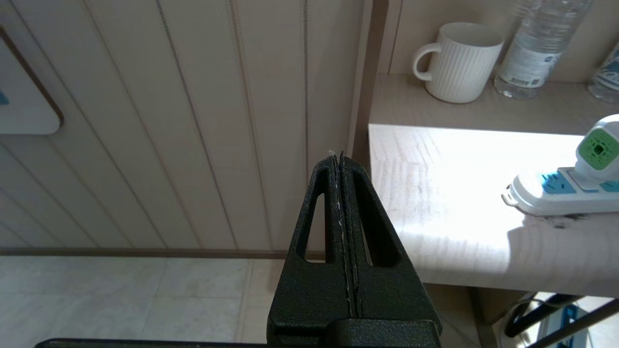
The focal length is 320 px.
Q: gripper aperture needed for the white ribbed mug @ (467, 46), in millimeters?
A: Approx. 106 millimeters
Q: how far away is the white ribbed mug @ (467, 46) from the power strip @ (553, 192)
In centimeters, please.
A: Approx. 22.5 centimeters
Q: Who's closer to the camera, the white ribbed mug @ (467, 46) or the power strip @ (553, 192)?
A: The power strip
